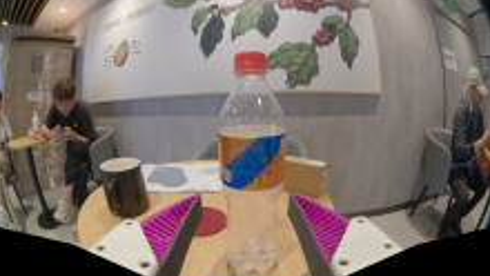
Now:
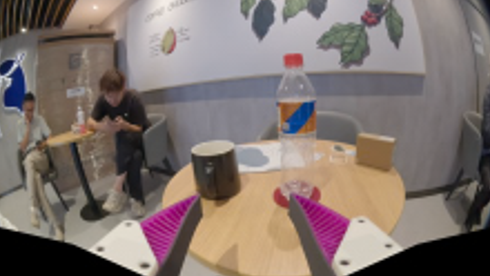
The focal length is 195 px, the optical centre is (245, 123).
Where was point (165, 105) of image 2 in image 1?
[113, 119]
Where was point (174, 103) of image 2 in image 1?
[121, 117]
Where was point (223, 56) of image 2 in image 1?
[170, 72]
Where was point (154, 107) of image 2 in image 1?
[103, 120]
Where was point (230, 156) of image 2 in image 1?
[134, 174]
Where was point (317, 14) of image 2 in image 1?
[266, 33]
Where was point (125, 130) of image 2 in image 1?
[73, 141]
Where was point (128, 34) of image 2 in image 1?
[86, 42]
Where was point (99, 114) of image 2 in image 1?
[51, 122]
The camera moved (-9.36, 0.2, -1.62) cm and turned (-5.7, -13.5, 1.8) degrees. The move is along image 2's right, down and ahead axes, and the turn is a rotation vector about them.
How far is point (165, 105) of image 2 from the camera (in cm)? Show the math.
Match in image 1: (113, 119)
Lens distortion: too large to triangulate
Depth ≈ 195.0 cm
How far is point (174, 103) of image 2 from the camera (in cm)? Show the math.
Match in image 1: (121, 117)
Lens distortion: too large to triangulate
Depth ≈ 188.6 cm
